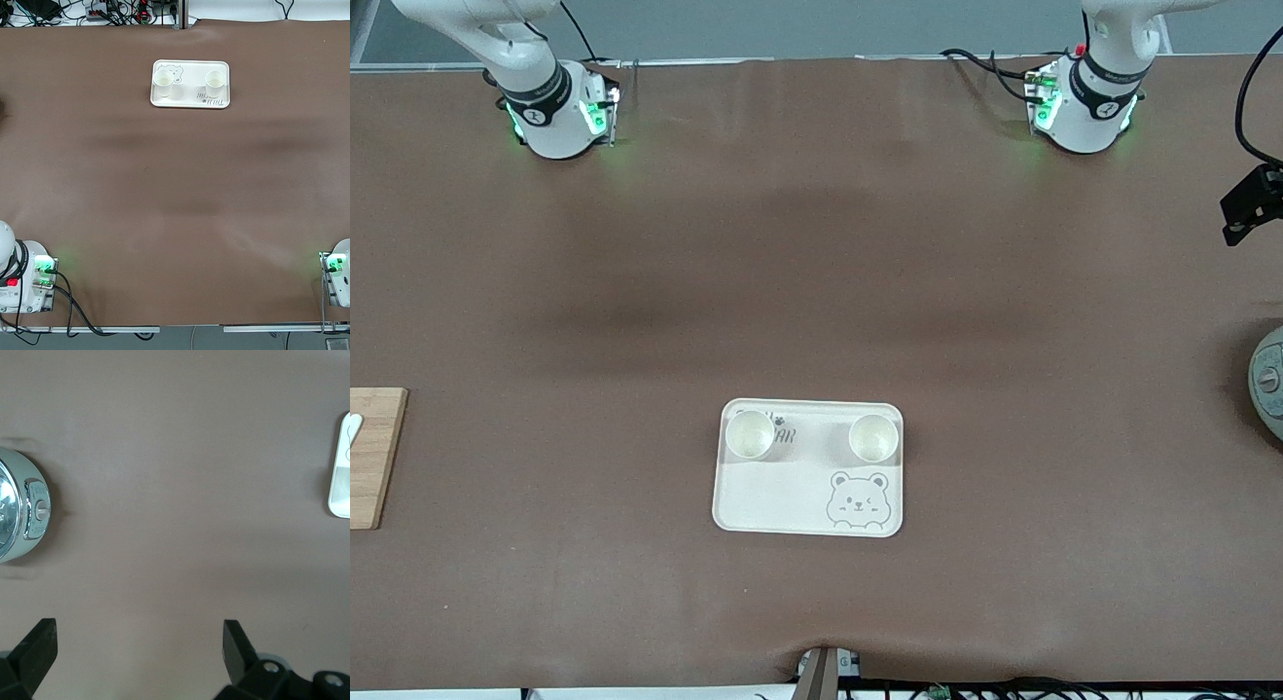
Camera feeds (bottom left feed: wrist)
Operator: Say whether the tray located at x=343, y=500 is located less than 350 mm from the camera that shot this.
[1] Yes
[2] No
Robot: 2
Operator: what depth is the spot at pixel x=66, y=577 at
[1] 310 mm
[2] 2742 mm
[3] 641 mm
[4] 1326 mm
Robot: 3
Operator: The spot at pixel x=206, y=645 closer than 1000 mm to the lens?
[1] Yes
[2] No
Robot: 1
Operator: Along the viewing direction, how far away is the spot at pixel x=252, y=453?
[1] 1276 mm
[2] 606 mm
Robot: 2
